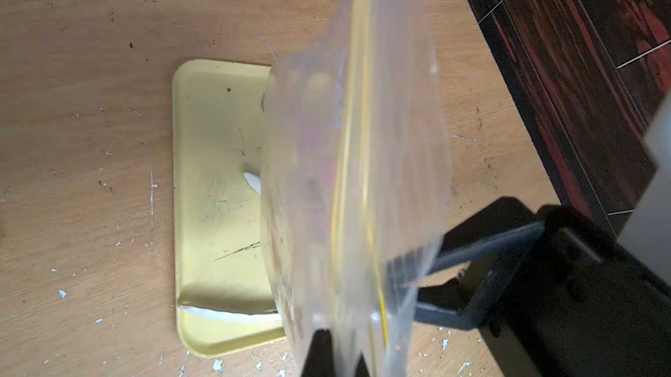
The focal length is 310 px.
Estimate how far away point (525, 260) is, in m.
0.127
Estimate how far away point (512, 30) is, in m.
0.622
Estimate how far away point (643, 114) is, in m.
0.488
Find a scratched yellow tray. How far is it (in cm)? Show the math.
Location: (223, 282)
Opposite edges: (215, 61), (231, 351)
Apparent span = sqrt((231 - 215)**2 + (351 - 61)**2) = 290 px
Real span ~ 31.4 cm
Distance from the camera = focal length * real span / apparent span = 310 * 31.4 / 290 = 33.6 cm
